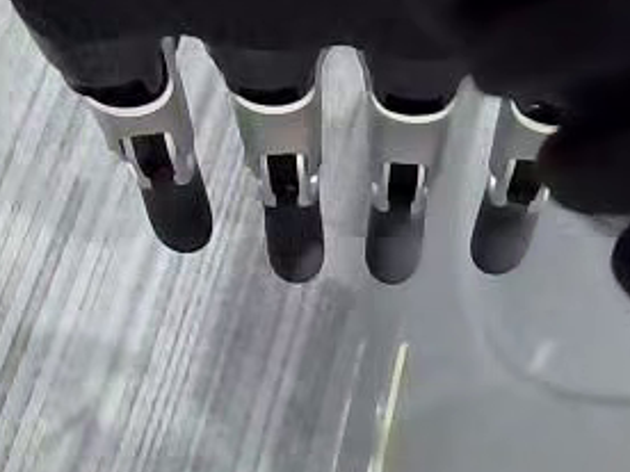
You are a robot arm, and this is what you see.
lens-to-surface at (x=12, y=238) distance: 578 millimeters.
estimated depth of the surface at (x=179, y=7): 86 millimeters.
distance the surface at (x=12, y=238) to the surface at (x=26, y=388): 117 millimeters.
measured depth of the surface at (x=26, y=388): 538 millimeters.
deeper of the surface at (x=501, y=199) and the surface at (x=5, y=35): The surface at (x=5, y=35).
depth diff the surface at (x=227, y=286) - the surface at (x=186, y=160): 429 millimeters.
